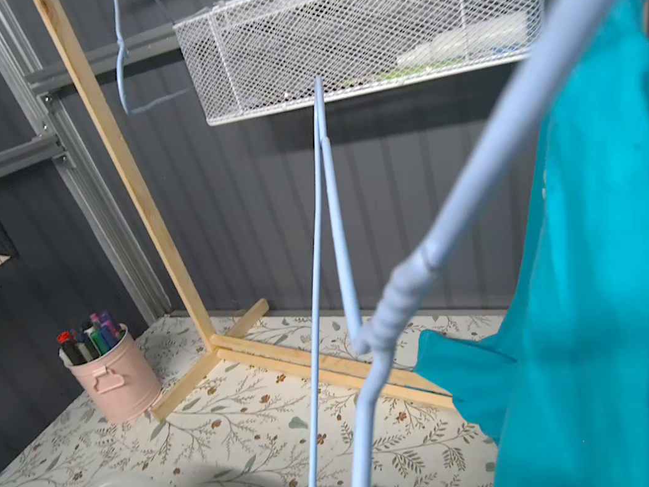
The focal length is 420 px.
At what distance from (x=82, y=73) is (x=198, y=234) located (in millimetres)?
333

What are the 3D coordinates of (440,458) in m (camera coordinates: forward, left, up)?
(0.443, -0.132, -0.228)

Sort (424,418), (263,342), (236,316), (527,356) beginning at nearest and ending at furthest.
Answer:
(527,356), (424,418), (263,342), (236,316)

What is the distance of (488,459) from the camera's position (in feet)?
1.39

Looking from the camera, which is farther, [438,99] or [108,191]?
[108,191]

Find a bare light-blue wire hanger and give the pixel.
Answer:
(401, 298)

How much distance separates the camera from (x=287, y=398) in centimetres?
60.1

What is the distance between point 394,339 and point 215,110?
1.636ft

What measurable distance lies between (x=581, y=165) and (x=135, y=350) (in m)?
0.70

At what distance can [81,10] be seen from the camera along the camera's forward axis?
696 mm

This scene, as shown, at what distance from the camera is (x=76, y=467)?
2.015 ft

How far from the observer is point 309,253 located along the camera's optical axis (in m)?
0.75

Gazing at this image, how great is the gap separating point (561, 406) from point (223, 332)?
0.74m

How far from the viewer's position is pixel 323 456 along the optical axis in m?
0.50

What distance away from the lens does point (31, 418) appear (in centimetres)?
75.1

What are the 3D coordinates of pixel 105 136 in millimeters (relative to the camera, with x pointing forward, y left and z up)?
(580, 278, 125)

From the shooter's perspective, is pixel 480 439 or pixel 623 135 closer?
pixel 623 135

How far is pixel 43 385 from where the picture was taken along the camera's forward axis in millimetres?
771
